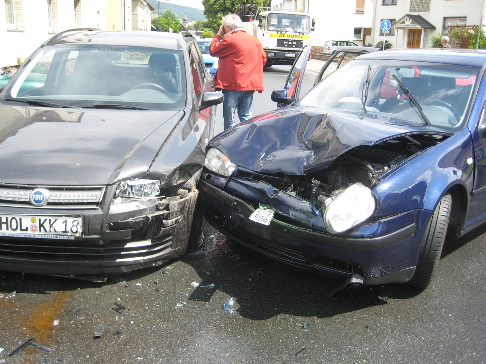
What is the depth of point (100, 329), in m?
2.70
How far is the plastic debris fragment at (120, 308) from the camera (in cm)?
294.1
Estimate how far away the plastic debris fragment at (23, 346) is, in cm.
251.6
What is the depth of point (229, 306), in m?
3.05
